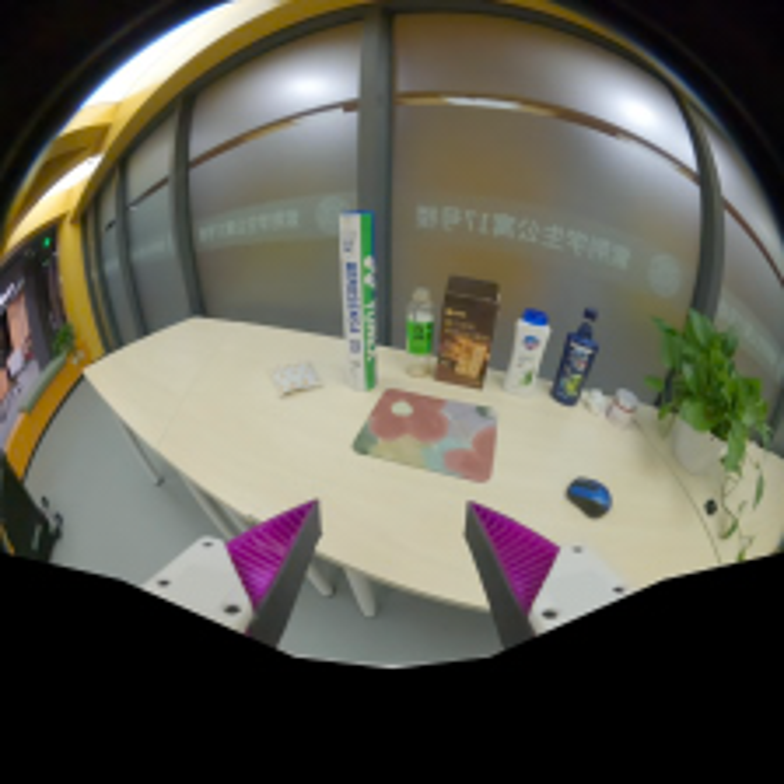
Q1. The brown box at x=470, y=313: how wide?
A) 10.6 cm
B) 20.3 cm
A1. A

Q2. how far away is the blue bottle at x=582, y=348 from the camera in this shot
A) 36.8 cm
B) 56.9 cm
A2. B

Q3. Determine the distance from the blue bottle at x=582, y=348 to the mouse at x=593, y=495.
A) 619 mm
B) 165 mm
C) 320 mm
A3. C

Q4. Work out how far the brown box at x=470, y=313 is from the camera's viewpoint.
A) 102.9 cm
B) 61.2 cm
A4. B

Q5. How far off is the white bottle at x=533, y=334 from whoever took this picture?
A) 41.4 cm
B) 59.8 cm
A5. B

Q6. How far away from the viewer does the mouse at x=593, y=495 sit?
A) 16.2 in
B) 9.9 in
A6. A

